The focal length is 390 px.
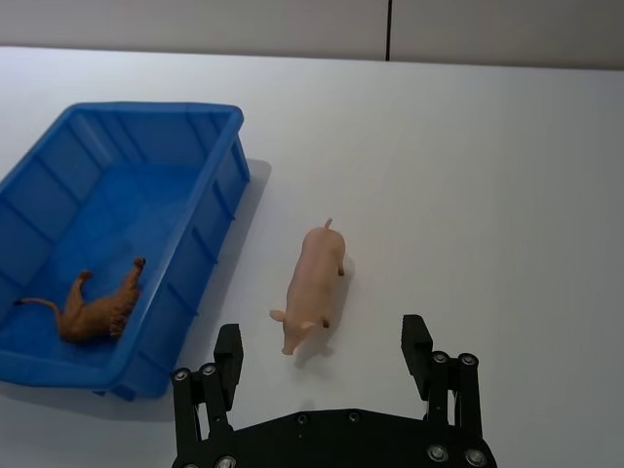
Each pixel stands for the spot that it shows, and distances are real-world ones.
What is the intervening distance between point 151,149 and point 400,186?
246 mm

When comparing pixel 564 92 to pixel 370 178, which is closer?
pixel 370 178

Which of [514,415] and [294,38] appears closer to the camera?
[514,415]

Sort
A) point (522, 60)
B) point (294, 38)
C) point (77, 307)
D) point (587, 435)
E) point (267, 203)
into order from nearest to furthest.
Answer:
point (587, 435)
point (77, 307)
point (267, 203)
point (522, 60)
point (294, 38)

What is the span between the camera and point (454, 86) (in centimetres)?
43.0

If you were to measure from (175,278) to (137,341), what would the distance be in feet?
0.183

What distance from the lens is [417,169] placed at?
36.7 centimetres

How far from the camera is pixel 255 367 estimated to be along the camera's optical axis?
269 mm

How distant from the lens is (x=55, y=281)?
32.5 cm

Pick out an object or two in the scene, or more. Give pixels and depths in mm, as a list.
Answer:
- box (147, 107): 347 mm
- lion (97, 308): 273 mm

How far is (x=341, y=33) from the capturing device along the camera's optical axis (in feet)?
1.546

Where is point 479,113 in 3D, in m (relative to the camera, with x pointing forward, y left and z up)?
(0.401, -0.179, 0.127)

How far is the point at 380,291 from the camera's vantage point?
0.295m

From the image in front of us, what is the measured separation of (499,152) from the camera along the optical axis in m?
0.367

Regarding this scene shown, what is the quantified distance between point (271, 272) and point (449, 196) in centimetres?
17.2

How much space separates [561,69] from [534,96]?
58mm

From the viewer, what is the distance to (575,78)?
412 millimetres

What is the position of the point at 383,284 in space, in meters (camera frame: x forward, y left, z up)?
(0.298, -0.058, -0.039)
